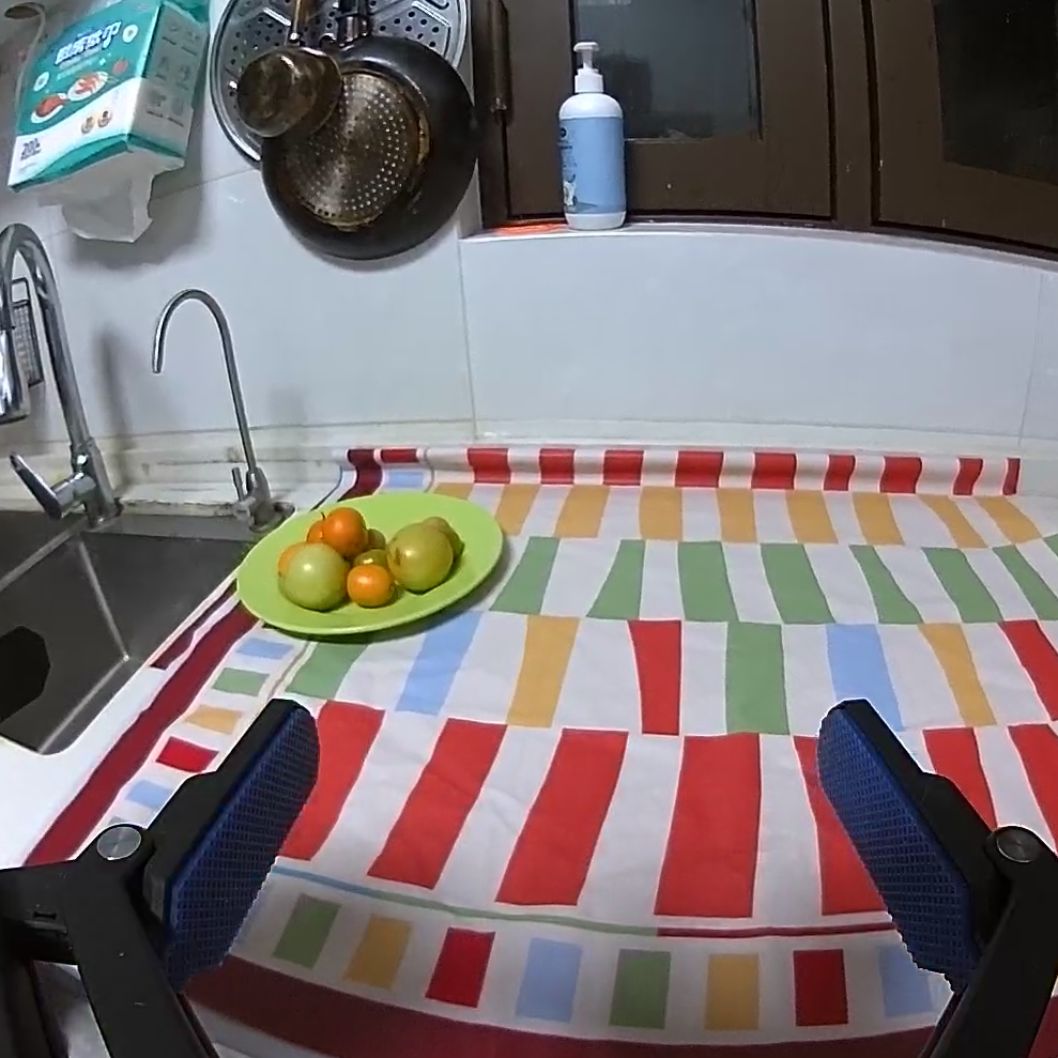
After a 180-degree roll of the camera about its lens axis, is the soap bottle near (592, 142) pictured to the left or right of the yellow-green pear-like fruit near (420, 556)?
left
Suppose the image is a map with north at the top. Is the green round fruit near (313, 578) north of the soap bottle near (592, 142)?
no
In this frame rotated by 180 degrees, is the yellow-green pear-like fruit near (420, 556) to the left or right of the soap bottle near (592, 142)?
right
